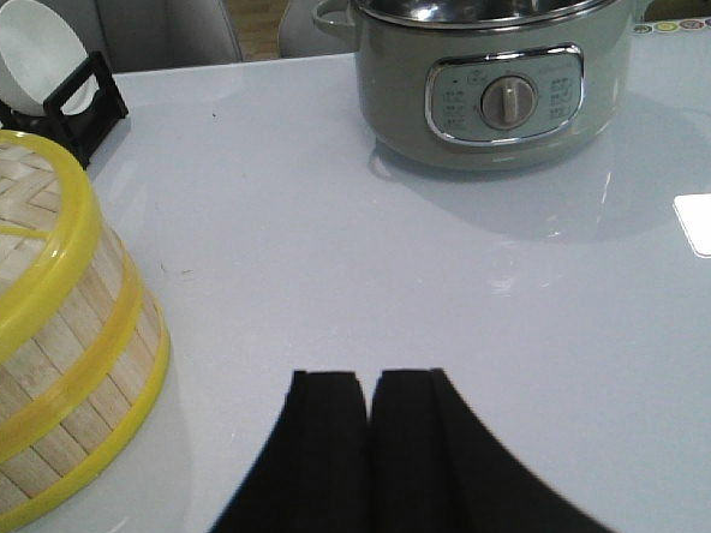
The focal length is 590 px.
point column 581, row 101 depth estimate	46.1 cm.
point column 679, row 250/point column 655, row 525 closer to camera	Point column 655, row 525.
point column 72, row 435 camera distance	34.0 cm.
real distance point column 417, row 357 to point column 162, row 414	17.0 cm.
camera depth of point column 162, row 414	38.9 cm.
